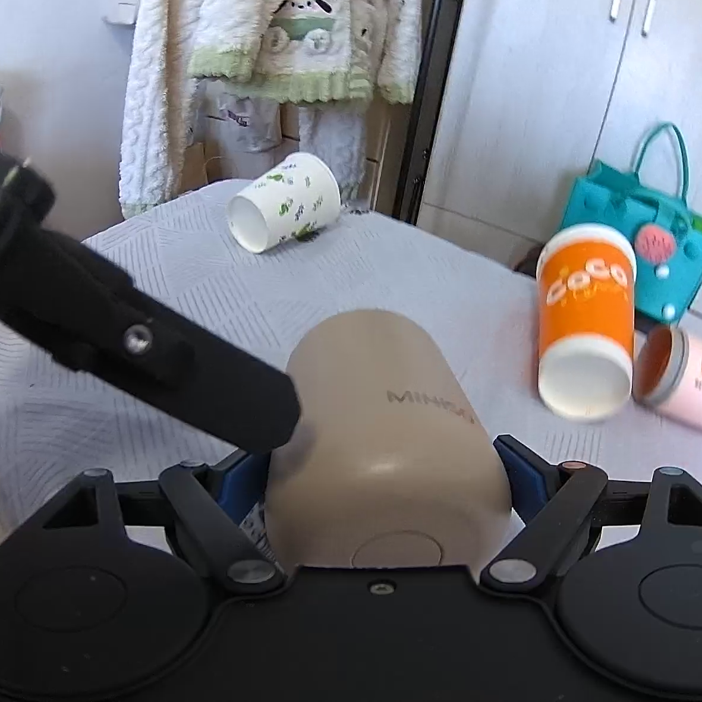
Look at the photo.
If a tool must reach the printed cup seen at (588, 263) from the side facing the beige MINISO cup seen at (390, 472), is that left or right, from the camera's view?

Left.

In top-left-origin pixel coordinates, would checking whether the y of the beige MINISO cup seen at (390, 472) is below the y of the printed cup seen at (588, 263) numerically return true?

No.

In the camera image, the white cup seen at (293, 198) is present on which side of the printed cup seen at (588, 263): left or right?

Left.

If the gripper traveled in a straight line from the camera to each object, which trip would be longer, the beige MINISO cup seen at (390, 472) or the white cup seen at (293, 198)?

The white cup.

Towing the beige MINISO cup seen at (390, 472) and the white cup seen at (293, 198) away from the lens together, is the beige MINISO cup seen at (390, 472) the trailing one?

Yes.

